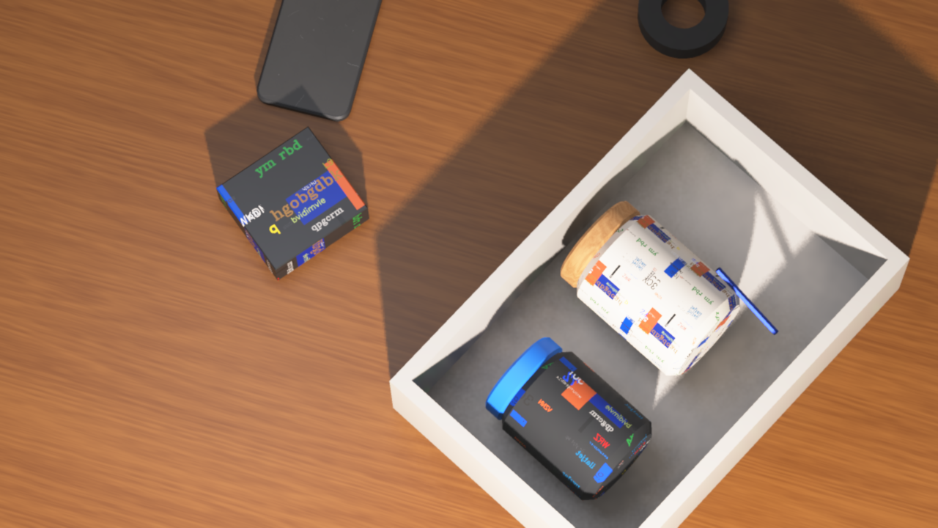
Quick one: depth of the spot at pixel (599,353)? Approximately 2.6 meters.
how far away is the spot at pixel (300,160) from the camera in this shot Approximately 2.6 meters.
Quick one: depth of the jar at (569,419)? Approximately 2.5 meters.
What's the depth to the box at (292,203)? Approximately 2.6 meters.
